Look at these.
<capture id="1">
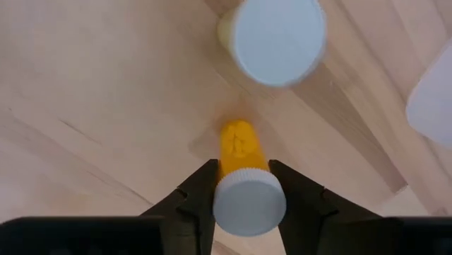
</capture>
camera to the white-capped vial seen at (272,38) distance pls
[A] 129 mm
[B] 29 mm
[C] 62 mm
[C]

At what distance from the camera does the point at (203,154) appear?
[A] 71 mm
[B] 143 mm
[B]

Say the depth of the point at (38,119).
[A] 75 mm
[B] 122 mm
[B]

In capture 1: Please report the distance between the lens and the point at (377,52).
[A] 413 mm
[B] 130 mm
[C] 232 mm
[B]

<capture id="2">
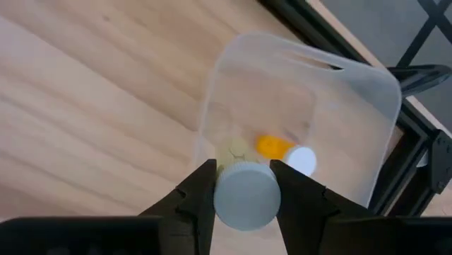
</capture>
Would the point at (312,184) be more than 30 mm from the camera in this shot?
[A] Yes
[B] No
[A]

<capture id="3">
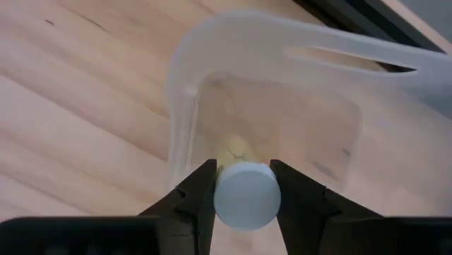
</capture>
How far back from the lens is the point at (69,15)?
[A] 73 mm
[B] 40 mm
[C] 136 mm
[C]

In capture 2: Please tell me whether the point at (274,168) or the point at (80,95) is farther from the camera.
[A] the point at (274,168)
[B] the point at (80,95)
[B]

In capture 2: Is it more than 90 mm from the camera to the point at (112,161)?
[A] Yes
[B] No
[A]

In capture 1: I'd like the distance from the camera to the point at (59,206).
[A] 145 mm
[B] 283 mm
[A]

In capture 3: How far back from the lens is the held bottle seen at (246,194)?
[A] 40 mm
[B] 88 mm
[B]

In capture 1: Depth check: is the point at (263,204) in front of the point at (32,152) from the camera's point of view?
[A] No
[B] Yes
[B]

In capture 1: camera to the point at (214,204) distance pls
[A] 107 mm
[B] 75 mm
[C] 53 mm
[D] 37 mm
[B]

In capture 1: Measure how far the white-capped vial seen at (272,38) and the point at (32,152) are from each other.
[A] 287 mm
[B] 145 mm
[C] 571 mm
[B]

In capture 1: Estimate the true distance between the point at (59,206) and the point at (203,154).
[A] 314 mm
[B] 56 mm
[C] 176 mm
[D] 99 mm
[D]

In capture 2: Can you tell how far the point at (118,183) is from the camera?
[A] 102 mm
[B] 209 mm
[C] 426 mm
[B]

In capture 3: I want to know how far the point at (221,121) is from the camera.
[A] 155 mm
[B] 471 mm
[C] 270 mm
[A]

